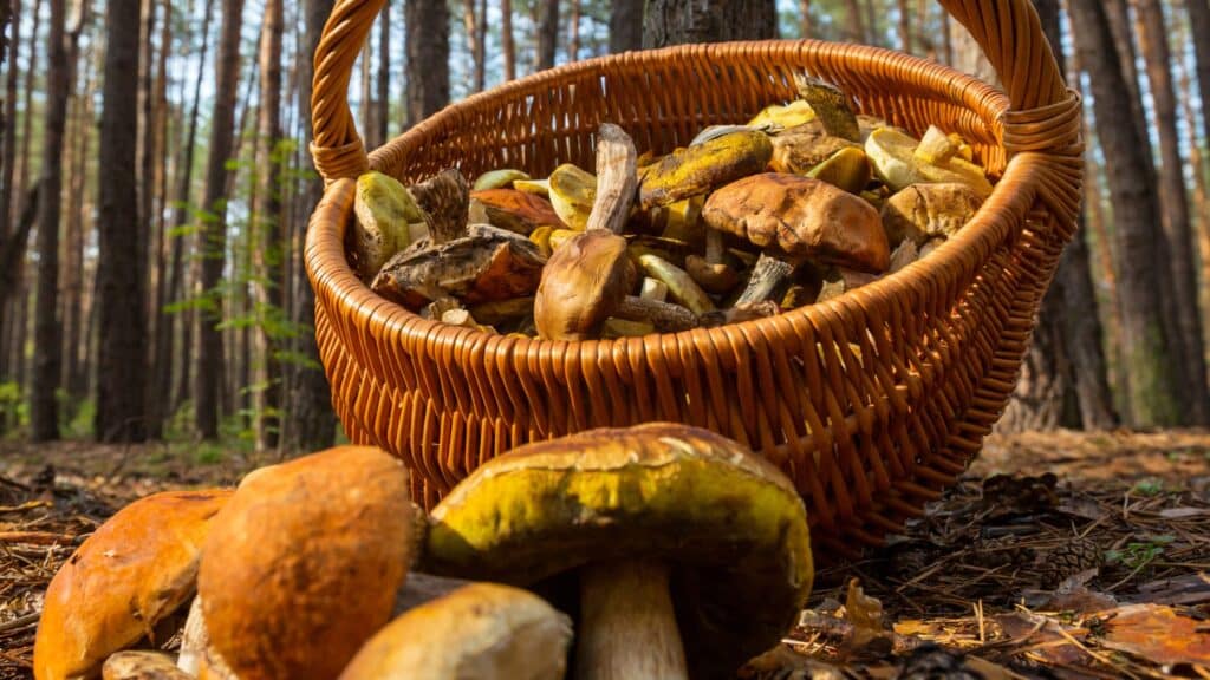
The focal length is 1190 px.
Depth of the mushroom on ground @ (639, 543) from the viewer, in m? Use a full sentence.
From the viewpoint of this photo, the mushroom on ground @ (639, 543) is 0.394 m away.
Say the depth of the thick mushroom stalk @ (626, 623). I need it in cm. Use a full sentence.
The thick mushroom stalk @ (626, 623) sits 39.9 cm from the camera.
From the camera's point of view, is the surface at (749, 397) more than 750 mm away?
Nope
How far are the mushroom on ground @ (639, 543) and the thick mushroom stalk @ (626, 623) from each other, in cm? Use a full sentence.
From the mushroom on ground @ (639, 543) to the thick mushroom stalk @ (626, 623) it is 2.9 cm.
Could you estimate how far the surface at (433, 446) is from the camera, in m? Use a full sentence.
From where the picture was taken, the surface at (433, 446) is about 0.551 m away.
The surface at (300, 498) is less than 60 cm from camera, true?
Yep
